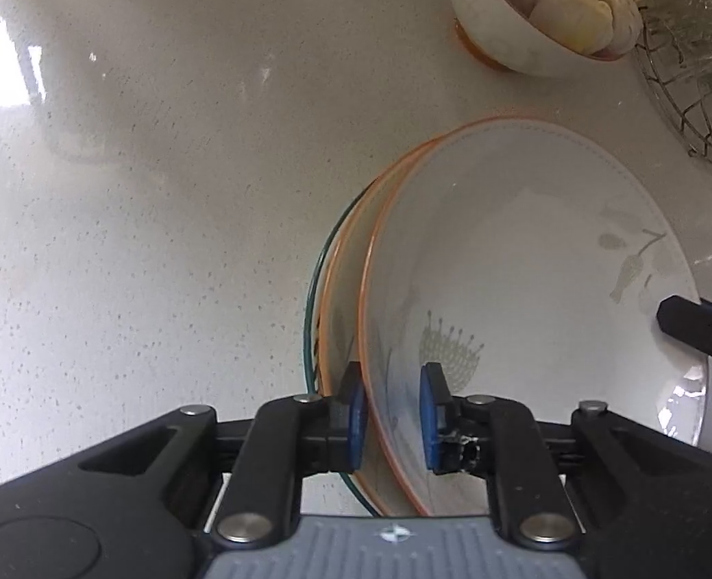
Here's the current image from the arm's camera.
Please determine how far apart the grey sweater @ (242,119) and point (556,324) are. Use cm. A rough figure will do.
not in frame

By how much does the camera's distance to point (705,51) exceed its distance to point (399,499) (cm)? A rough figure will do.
13 centimeters

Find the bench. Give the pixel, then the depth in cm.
(125,134), 20 centimeters

